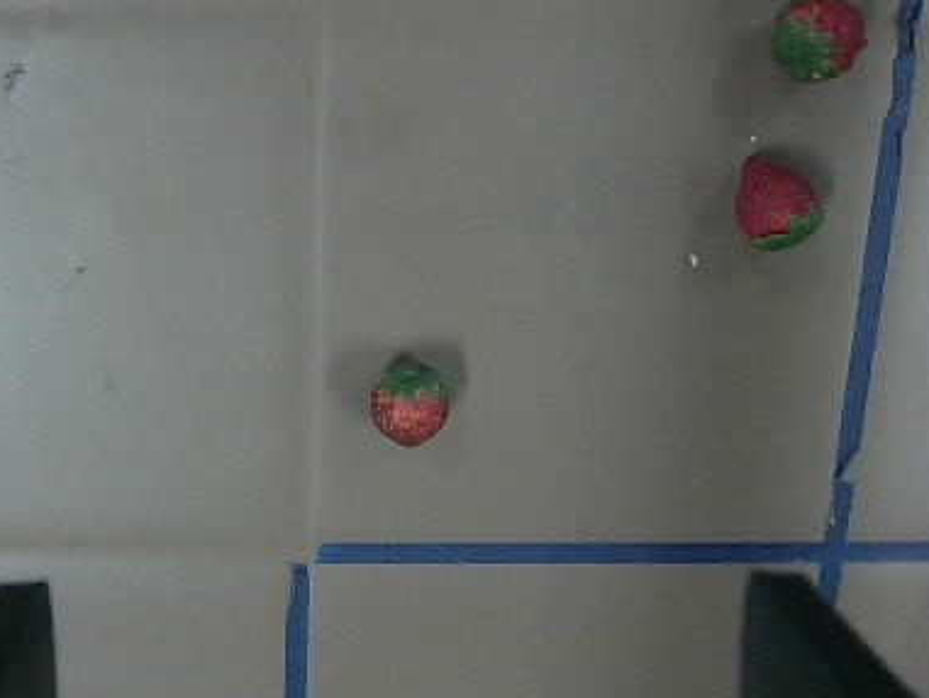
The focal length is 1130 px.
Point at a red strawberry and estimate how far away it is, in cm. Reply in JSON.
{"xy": [776, 201], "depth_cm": 43.8}
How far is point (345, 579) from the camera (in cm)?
50.0
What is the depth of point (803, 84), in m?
0.454
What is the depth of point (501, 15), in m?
0.444
